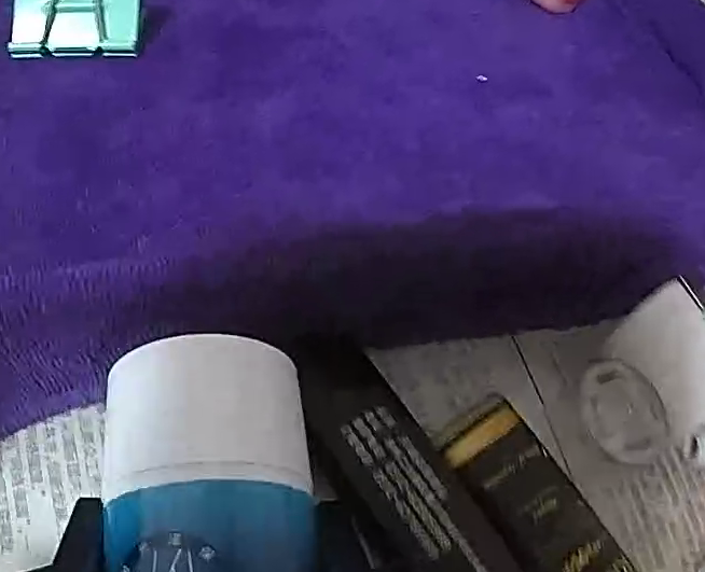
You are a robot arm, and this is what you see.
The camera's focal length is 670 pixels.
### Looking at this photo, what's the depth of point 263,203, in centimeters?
16.6 cm.

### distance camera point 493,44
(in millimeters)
237 mm.

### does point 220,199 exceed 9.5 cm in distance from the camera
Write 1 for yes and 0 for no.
1

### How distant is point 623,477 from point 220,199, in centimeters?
12.1 cm.

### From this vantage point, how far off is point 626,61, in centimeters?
25.7 cm.

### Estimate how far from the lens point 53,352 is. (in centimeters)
10.8 cm.

